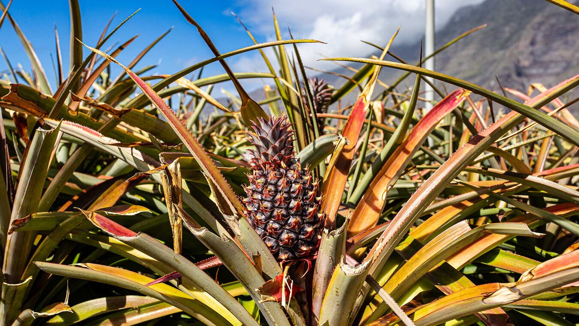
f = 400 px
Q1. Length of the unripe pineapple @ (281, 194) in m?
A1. about 0.201 meters

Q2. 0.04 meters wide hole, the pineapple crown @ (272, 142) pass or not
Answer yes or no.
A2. no

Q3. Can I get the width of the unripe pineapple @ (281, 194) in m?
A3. about 0.107 meters

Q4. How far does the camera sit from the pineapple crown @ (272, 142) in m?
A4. about 0.577 meters

